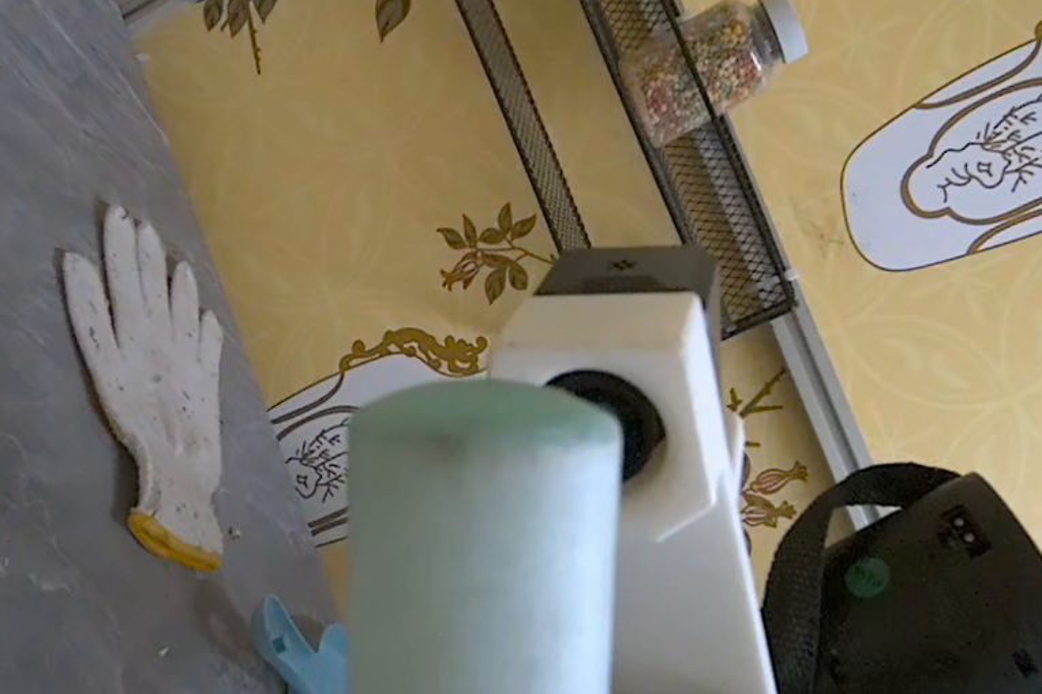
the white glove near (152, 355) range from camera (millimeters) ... 575
